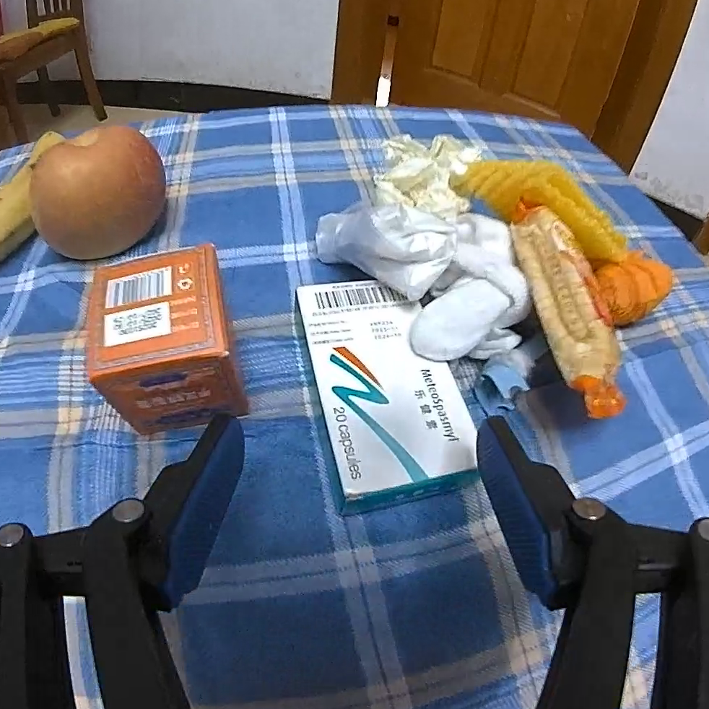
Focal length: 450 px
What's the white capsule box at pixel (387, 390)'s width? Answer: 4.9 centimeters
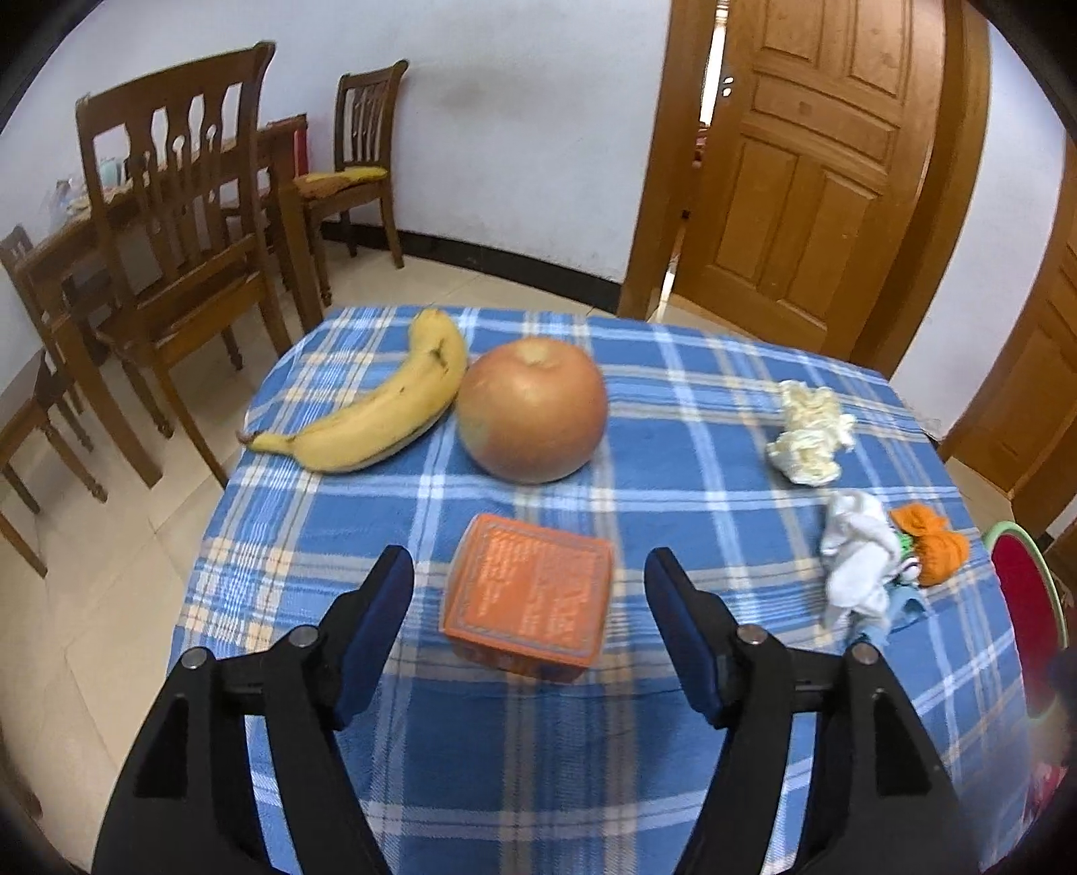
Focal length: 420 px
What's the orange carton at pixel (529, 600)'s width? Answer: 5.1 centimeters
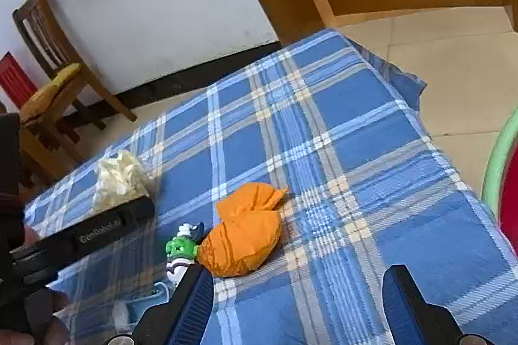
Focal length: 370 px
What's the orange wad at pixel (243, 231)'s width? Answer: 3.9 centimeters
